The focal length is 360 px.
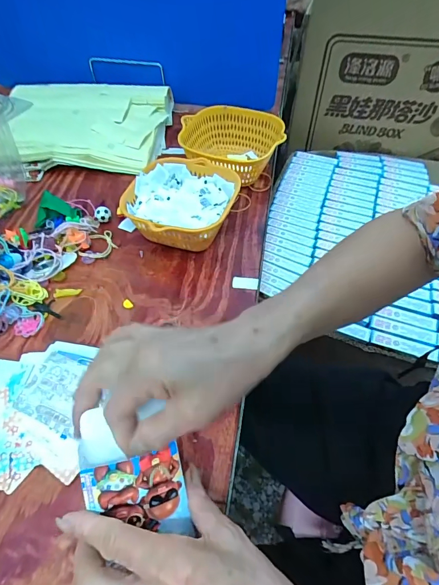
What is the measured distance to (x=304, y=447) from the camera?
46.8 centimetres

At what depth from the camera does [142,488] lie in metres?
0.23

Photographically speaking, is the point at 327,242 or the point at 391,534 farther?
the point at 327,242

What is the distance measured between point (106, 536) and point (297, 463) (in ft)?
1.03

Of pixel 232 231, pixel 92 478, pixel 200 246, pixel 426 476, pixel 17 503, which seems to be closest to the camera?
pixel 92 478

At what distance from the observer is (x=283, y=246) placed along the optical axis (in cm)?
62.2

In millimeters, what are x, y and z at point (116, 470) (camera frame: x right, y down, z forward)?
(-67, 115, 231)

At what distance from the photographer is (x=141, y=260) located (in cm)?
46.6

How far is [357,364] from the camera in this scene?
1.628 ft

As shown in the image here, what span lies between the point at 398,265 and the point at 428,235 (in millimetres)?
34

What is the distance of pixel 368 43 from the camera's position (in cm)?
65.0

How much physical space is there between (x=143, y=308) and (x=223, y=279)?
0.342 ft

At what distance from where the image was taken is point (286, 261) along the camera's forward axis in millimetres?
601

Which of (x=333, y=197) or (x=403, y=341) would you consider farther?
(x=333, y=197)

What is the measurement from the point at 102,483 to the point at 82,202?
396mm

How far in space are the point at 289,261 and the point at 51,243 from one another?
36.5cm

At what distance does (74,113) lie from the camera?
0.64 meters

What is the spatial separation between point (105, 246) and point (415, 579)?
45.9 centimetres

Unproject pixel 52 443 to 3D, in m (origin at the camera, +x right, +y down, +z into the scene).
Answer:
(-0.151, 0.137, 0.322)

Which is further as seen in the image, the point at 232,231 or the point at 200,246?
the point at 232,231

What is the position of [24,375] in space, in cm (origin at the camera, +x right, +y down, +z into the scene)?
(-19.8, 8.4, 36.0)

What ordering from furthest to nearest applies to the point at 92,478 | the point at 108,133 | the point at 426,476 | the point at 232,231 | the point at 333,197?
the point at 333,197
the point at 108,133
the point at 232,231
the point at 426,476
the point at 92,478

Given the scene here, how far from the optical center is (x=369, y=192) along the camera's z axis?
0.71 m
